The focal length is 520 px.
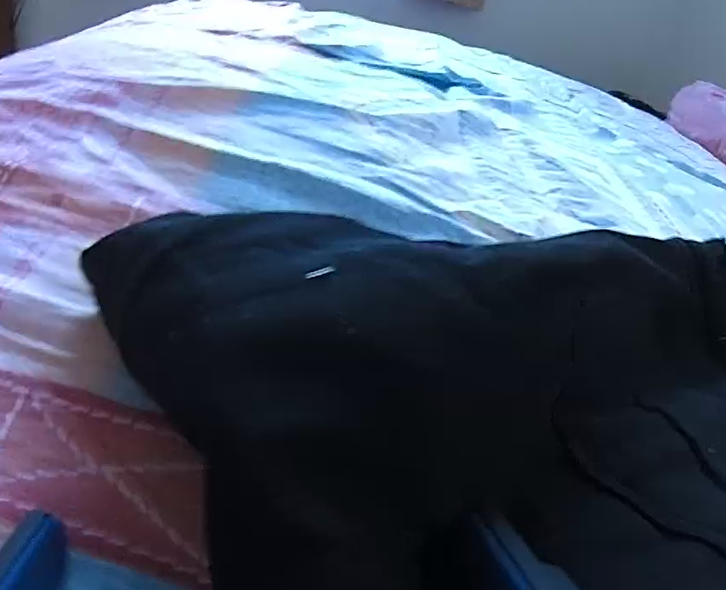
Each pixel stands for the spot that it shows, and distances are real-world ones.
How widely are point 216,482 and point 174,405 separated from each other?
1.9cm

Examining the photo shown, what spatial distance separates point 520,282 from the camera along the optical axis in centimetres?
13.3

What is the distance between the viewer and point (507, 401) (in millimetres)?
110

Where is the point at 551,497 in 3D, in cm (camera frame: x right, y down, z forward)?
(5.3, 5.2, 12.7)

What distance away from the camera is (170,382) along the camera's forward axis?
0.10m

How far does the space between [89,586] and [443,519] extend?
0.08 meters

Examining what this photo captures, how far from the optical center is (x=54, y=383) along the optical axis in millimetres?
123

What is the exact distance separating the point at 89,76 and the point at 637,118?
1.15 meters

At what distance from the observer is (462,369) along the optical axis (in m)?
0.10

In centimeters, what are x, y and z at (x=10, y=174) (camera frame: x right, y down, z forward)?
(-15.1, -6.0, 18.8)

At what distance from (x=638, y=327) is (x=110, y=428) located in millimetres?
170

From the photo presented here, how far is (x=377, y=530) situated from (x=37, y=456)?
0.281 ft

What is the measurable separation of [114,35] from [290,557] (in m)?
0.50

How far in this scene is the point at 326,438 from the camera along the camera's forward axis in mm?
89

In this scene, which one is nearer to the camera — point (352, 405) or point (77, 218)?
point (352, 405)

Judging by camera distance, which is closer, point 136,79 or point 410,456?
point 410,456

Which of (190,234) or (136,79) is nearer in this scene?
(190,234)

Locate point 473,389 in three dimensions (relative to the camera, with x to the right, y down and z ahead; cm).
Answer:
(2.3, 1.9, 10.4)

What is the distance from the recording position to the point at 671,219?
17.13 inches

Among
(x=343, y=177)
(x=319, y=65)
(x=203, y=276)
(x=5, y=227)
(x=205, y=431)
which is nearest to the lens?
(x=205, y=431)

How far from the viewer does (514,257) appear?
0.14 meters

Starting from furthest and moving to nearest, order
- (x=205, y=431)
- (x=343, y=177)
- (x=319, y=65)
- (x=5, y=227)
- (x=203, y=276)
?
(x=319, y=65) > (x=343, y=177) > (x=5, y=227) > (x=203, y=276) > (x=205, y=431)

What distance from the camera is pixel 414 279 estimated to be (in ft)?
0.37
